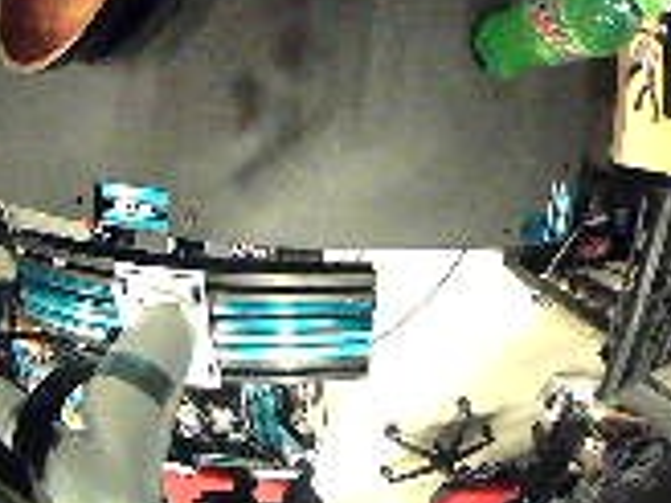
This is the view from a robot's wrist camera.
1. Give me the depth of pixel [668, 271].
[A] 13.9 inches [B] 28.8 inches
A
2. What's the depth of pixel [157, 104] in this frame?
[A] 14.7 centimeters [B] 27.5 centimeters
B
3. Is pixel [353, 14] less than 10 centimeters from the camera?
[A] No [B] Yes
A
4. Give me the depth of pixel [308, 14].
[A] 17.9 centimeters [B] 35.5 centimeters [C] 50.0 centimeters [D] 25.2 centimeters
D
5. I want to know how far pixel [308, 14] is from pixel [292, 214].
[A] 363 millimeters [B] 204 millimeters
B
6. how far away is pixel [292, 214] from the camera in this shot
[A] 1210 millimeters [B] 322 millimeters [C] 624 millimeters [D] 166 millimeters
B
